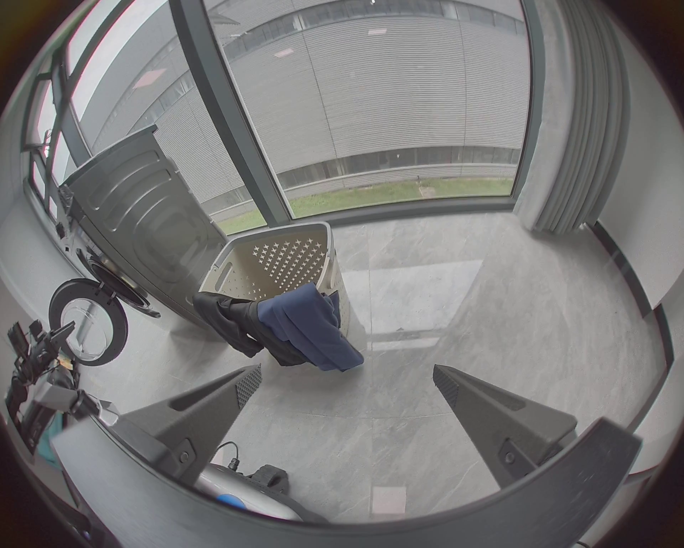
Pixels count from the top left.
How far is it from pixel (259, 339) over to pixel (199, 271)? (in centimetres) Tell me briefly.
Roughly 42.5 cm.
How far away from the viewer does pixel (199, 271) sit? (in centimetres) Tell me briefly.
Roughly 60.2 cm.
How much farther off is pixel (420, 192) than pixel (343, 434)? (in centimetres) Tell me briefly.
Roughly 52.0 cm farther from the camera.
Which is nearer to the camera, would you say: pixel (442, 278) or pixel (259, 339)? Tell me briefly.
Pixel (259, 339), it seems.
